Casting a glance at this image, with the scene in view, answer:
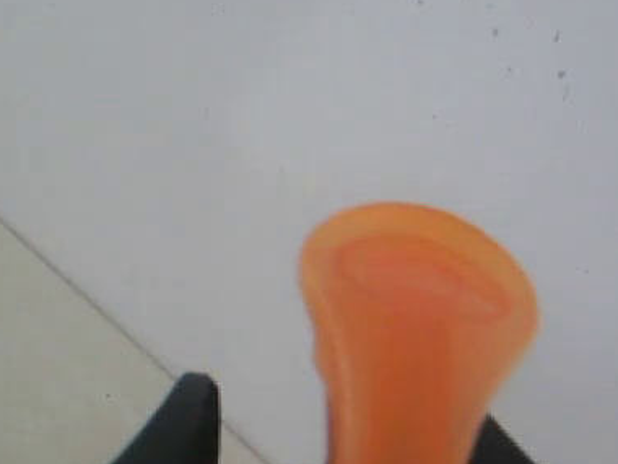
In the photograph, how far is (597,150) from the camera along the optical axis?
10.45 inches

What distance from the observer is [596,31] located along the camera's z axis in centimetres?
25.6

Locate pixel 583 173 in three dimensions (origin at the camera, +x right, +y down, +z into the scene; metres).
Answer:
(0.093, -0.020, 0.271)

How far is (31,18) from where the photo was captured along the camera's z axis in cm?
48.6

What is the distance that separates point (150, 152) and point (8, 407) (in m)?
0.167

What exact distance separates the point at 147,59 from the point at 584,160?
24.2 cm

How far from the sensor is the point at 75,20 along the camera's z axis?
1.489 ft

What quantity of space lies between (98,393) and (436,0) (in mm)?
316

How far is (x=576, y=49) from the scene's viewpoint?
0.858 feet

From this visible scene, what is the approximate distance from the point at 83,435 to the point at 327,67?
0.254 metres

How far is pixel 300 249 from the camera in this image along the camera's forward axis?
37.8 centimetres

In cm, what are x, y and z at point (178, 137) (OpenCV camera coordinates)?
(-6.8, -4.9, 41.9)

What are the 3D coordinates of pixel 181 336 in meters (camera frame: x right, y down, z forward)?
(-0.075, 0.061, 0.473)

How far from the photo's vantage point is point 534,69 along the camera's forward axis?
274 mm

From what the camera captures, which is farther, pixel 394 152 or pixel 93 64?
pixel 93 64

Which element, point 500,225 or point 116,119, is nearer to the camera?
point 500,225

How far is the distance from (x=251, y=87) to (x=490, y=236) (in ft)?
0.450

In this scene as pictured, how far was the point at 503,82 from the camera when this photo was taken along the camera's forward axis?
28.3 centimetres

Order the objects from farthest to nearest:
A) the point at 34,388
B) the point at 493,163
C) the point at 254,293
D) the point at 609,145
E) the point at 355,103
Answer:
the point at 34,388, the point at 254,293, the point at 355,103, the point at 493,163, the point at 609,145

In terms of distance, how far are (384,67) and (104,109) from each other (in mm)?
203

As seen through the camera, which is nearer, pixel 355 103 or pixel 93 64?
pixel 355 103

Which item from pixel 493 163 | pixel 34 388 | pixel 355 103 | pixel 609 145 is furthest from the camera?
pixel 34 388

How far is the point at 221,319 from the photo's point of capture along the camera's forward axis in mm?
439
